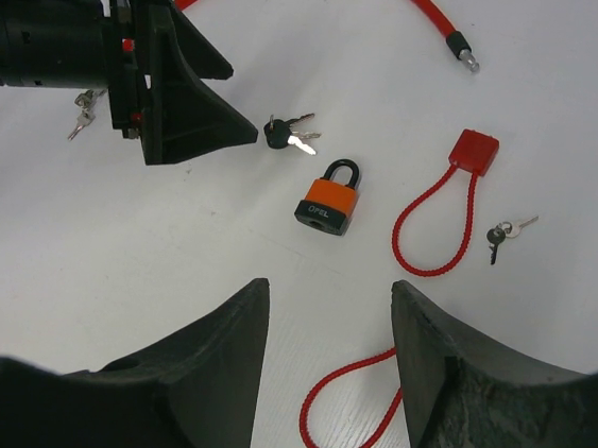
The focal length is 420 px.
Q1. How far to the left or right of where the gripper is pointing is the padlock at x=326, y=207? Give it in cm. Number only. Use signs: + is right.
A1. -0.5

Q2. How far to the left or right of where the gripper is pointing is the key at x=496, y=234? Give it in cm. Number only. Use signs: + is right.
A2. 13.8

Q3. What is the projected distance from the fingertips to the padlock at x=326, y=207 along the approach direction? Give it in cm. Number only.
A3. 17.3

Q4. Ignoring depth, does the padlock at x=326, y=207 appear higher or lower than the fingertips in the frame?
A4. higher

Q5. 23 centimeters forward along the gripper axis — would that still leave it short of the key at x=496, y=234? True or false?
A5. false

